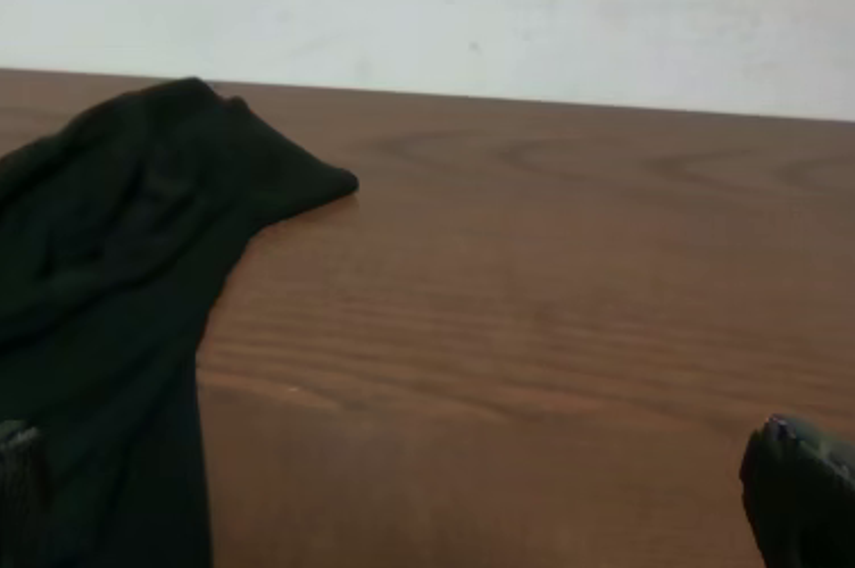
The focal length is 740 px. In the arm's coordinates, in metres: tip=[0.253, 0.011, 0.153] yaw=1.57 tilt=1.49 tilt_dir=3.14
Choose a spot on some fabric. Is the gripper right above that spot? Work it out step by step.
Fabric: pixel (10, 310)
Spot straight below the gripper: below the picture
Offset right in the picture ≈ -0.164 m
Offset up in the picture ≈ 0.190 m
Picture right, in the arm's axes = (cos(yaw), sin(yaw)) = (cos(1.57), sin(1.57)) = (0.001, 1.000)
Picture up, in the arm's axes = (-sin(yaw), cos(yaw)) = (-1.000, 0.001)
Move = offset right * picture right + offset up * picture up = -0.164 * (0.001, 1.000) + 0.190 * (-1.000, 0.001) = (-0.190, -0.164) m
Target = tip + move = (0.253, 0.011) + (-0.190, -0.164) = (0.063, -0.153) m
Length of the move = sqrt((-0.190)^2 + (-0.164)^2) = 0.251 m
Lined up (within 0.02 m)? 0.251 >= 0.02, so no
